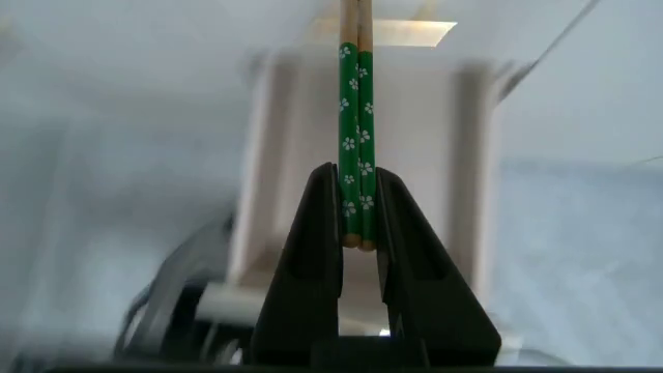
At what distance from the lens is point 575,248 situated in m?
0.85

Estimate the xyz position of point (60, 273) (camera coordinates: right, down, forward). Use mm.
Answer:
(-888, 288, 1119)

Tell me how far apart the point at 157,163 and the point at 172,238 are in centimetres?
25.0

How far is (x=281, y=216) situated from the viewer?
2.073 feet

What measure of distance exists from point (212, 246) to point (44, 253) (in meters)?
0.76

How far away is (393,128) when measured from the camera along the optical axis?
621 millimetres

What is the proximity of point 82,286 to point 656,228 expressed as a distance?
165.7cm

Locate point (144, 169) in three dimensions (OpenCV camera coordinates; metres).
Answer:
(-0.598, -0.055, 1.101)

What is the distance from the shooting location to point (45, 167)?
106.7 cm

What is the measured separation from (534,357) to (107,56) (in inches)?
43.63

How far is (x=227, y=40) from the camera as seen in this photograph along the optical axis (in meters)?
0.39

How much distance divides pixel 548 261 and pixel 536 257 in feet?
0.10

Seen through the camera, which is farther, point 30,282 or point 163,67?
point 30,282

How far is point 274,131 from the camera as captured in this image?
555mm

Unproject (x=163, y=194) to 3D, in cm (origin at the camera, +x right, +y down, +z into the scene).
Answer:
(-52.8, 2.5, 108.5)

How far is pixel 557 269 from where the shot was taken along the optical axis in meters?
0.85

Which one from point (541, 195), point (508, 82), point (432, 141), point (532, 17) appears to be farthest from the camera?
point (541, 195)

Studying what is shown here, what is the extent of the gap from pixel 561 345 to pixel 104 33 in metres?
1.12

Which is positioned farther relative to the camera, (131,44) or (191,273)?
(191,273)

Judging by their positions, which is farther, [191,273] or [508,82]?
[191,273]

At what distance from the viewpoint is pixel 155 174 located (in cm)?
109.4

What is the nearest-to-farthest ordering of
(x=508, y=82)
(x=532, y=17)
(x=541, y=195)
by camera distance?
1. (x=532, y=17)
2. (x=508, y=82)
3. (x=541, y=195)

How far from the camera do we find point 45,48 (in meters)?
0.49
